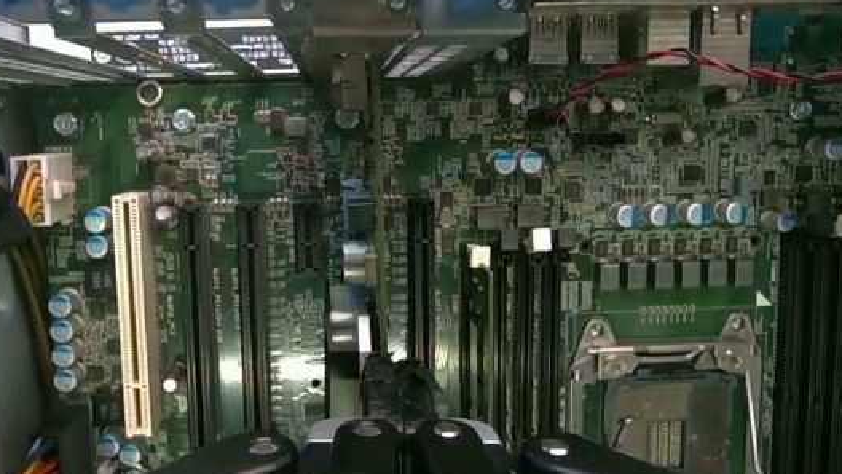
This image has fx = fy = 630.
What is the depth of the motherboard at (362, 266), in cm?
23.5
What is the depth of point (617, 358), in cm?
23.4
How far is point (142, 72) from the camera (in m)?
0.204
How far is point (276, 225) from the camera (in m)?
0.229
